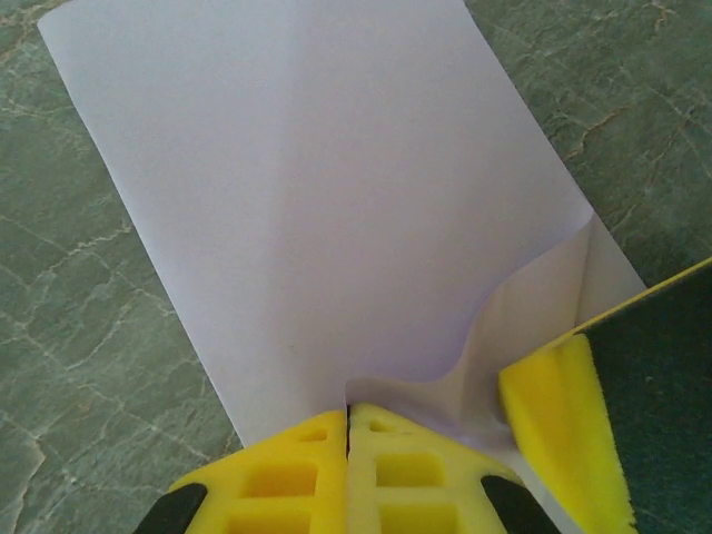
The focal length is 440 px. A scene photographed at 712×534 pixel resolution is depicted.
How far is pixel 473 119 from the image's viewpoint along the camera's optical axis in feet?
0.355

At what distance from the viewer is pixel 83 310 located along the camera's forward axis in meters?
0.095

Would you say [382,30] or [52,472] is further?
[382,30]

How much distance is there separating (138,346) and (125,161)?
0.043 meters

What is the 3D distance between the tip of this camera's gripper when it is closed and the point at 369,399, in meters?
0.007

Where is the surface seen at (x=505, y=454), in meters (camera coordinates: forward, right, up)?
(0.095, 0.034, -0.041)

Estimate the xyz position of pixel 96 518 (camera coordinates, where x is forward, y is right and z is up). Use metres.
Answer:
(0.089, -0.052, -0.051)

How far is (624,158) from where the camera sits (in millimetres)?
110

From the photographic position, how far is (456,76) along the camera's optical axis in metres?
0.110

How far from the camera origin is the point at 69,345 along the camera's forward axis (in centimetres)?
9.4

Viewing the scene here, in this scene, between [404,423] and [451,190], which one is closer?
[404,423]

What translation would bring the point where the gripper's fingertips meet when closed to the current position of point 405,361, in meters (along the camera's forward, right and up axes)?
(0.004, 0.011, 0.014)

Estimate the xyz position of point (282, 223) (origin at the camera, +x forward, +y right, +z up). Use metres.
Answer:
(0.101, -0.016, 0.010)

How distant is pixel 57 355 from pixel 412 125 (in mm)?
96

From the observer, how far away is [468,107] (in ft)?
0.357

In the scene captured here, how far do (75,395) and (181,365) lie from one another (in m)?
0.023

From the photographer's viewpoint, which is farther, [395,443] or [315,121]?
[315,121]

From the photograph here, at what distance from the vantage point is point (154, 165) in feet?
0.331

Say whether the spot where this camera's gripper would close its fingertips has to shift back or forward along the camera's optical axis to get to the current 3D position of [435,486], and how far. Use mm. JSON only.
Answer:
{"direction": "back", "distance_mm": 22}

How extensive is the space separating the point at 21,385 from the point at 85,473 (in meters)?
0.023

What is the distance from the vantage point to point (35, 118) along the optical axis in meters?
0.101

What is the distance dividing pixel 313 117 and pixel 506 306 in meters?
0.064

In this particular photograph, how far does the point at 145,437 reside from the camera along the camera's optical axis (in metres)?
0.092

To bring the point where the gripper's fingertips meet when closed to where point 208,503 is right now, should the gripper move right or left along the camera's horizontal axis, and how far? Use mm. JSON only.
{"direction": "left", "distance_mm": 20}

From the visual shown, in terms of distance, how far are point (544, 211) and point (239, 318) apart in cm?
7.6
